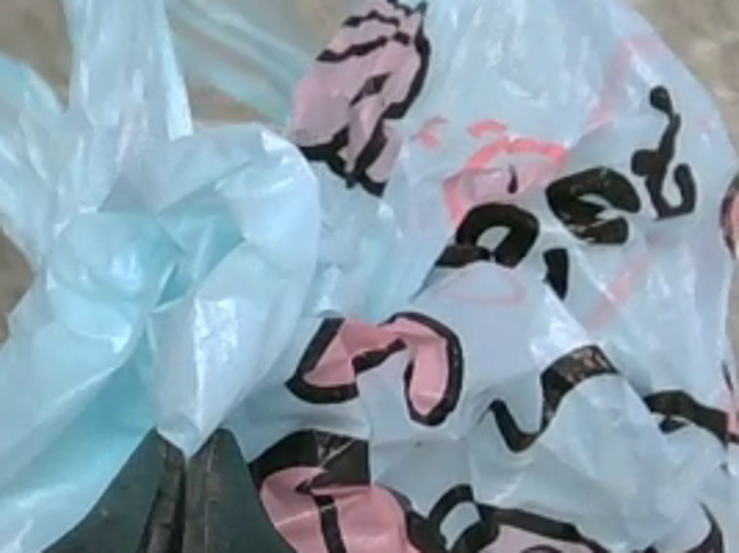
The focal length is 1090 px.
does the spot at (51, 347) exceed 30 centimetres in distance from the camera
Yes or no?
Answer: No
Tell me the distance from the camera to the spot at (167, 521). Answer in a sentence.
Answer: It's about 10.6 centimetres away.
Which of the spot at (76, 352) and the spot at (145, 515) is at the greater distance from the camera? Tell me briefly.
Answer: The spot at (76, 352), by depth.
Checking: how far is the spot at (167, 521) from the spot at (34, 344)? Tell me briefly.
Answer: Best guess: 6.9 centimetres.
the depth at the spot at (34, 344)? Tell me briefly.
Answer: 16.5 centimetres from the camera.
